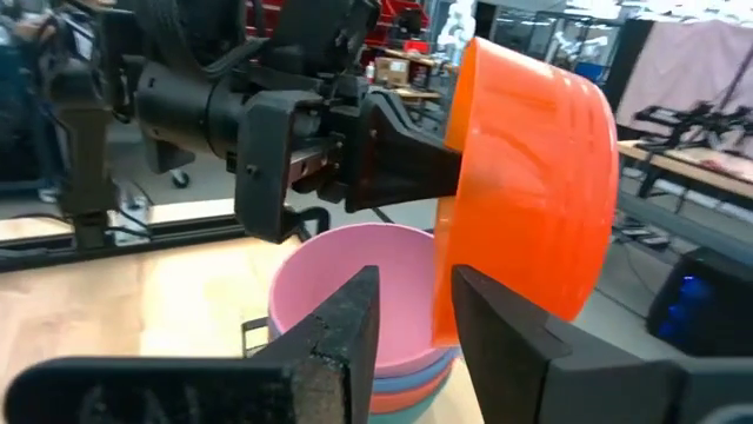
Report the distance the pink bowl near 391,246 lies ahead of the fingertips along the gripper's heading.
About 0.209 m, forward only.

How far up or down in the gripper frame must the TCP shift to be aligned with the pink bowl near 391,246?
It's 0.088 m down in the gripper's frame.

